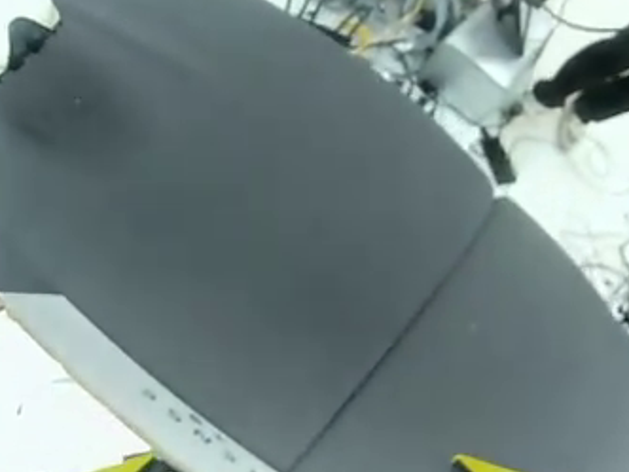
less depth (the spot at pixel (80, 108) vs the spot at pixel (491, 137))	The spot at pixel (80, 108).
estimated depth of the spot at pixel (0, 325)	9.2 inches.
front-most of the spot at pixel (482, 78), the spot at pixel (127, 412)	The spot at pixel (127, 412).
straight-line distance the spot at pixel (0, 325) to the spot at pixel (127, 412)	5.2 inches.
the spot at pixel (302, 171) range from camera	14.2 inches.
